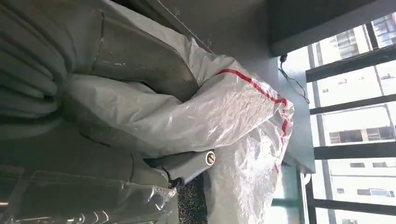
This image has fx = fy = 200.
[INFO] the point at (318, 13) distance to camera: 32.7 cm
